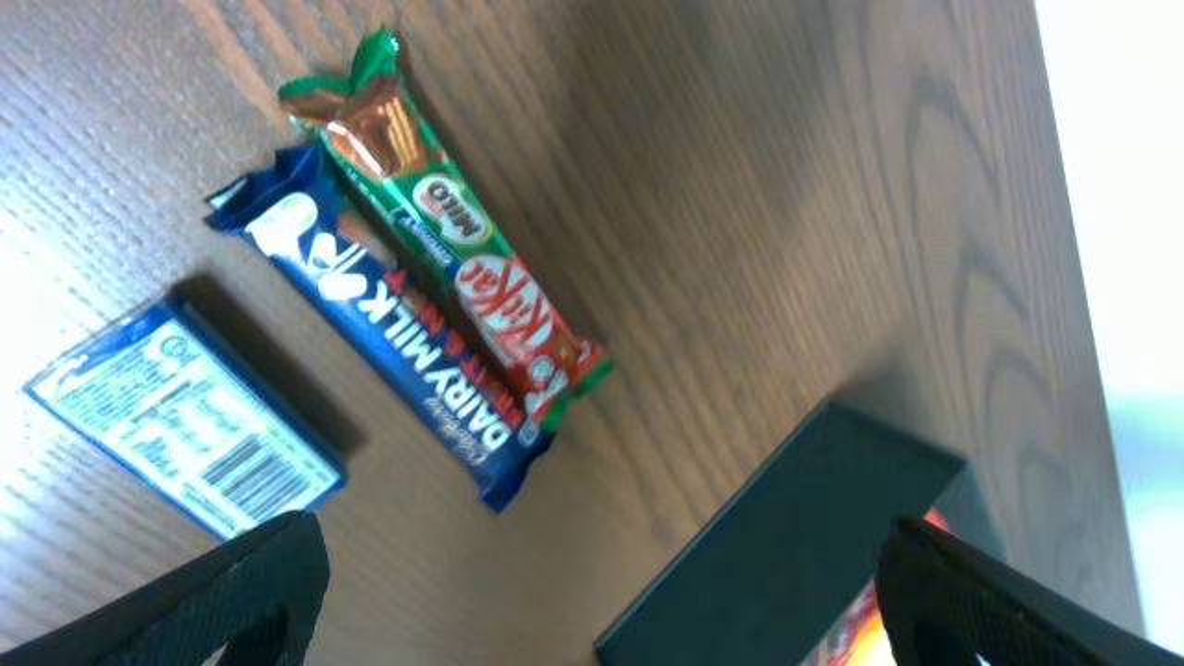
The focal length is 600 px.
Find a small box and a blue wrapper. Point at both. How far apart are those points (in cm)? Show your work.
Small box: pixel (158, 394), depth: about 16.2 cm
Blue wrapper: pixel (282, 206), depth: about 17.1 cm
Offset in the image plane: about 6.1 cm
Depth offset = 17.1 - 16.2 = 0.9 cm
Straight-line distance = sqrt(offset in the image plane^2 + depth offset^2) = sqrt(6.1^2 + 0.9^2) = 6.2 cm
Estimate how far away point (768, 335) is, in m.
0.295
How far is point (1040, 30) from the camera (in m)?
0.337
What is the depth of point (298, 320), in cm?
19.5
